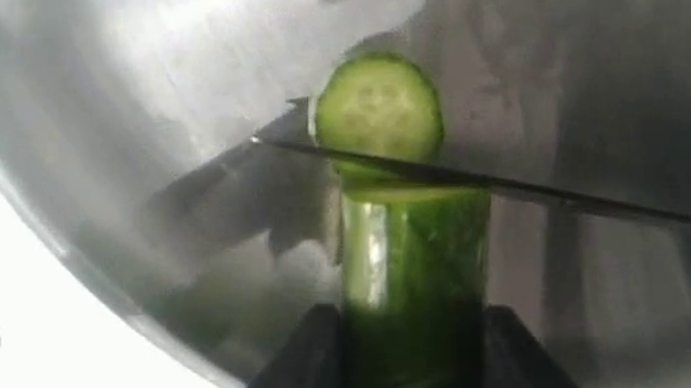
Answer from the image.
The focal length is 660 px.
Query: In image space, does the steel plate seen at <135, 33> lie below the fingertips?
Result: No.
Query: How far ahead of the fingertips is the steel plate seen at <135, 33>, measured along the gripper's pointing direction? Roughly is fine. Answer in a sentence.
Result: Along the tool axis, the steel plate seen at <135, 33> sits beyond the tool tip by 27 millimeters.
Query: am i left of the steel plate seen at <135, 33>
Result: no
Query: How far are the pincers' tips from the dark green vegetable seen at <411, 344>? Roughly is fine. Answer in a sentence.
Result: The separation between the fingertips and the dark green vegetable seen at <411, 344> measures 19 millimeters.
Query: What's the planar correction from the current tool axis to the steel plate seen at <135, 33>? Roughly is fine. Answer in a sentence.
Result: To line the gripper up with the steel plate seen at <135, 33> in its own frame, it should move 52 millimeters to the left and 53 millimeters up.
